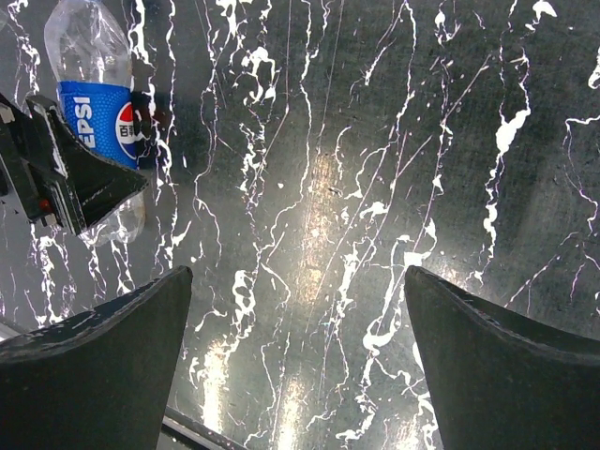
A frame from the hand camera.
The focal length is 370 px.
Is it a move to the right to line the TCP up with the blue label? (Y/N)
N.
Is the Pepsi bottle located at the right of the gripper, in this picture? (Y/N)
N.
